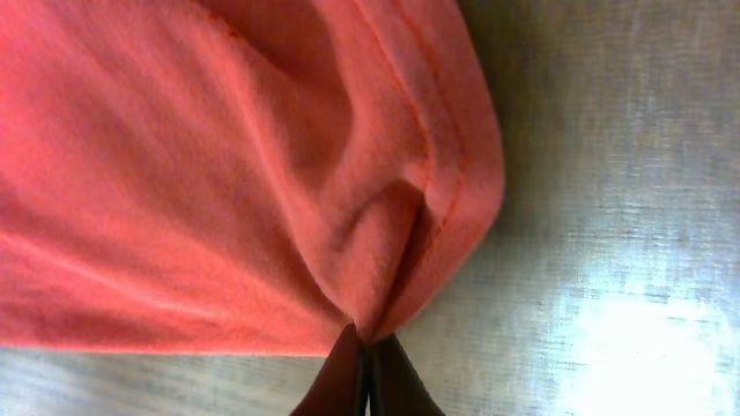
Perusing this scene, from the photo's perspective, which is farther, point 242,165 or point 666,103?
point 242,165

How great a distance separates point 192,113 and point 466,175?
7.1 centimetres

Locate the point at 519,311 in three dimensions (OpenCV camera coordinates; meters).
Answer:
(0.035, 0.024, 0.085)

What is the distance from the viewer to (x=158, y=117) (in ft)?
0.33

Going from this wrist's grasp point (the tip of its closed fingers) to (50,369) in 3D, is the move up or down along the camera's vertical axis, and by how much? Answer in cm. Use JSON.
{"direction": "down", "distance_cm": 3.3}

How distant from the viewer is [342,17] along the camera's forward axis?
0.265 feet

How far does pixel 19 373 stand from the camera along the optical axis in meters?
0.17

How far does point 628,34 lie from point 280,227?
84 mm

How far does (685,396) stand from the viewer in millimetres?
80

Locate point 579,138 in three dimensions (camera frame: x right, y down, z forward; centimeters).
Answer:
(4.0, -1.3, 7.0)

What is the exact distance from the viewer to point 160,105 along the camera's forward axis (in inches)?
3.91

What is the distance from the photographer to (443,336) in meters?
0.09

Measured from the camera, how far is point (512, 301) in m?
0.09

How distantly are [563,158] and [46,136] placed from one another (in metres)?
0.14

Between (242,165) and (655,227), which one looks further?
(242,165)

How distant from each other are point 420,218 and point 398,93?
1.13 inches

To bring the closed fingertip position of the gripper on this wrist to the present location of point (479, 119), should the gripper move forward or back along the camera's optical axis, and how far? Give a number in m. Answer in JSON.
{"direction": "back", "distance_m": 0.019}

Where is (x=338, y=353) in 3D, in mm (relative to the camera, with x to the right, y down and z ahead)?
(-6, 30, 76)

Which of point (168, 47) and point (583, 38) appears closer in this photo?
point (583, 38)

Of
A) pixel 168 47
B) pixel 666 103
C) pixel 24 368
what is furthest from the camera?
pixel 24 368

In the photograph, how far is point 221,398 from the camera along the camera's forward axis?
5.04 inches

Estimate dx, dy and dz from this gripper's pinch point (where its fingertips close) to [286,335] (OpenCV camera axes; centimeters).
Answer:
(-2.3, 0.2, 1.3)

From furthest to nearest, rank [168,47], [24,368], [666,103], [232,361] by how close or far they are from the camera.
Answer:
[24,368], [232,361], [168,47], [666,103]

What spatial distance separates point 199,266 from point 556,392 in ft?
0.33

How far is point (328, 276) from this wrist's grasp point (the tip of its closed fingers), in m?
0.02

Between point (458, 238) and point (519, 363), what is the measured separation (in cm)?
3.5

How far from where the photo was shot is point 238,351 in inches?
4.56
